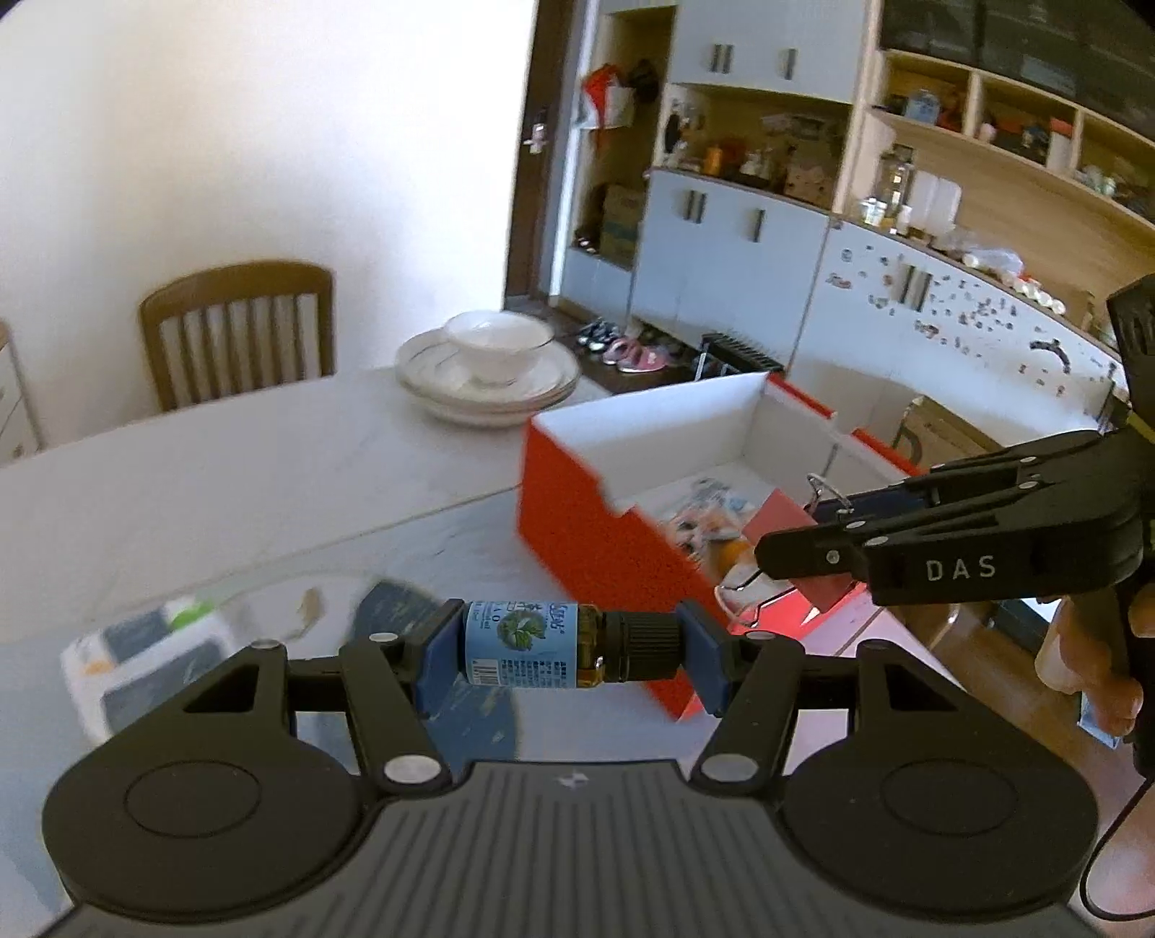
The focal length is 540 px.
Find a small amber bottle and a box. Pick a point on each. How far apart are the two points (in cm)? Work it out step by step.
Small amber bottle: at (511, 643), depth ≈ 12.6 cm
Box: at (623, 203), depth ≈ 256.8 cm
Offset in the image plane ≈ 152.1 cm
Depth offset = 256.8 - 12.6 = 244.2 cm
Straight-line distance = sqrt(offset in the image plane^2 + depth offset^2) = sqrt(152.1^2 + 244.2^2) = 287.7 cm
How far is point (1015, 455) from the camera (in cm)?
16.4
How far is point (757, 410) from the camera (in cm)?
53.8
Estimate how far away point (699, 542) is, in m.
0.409
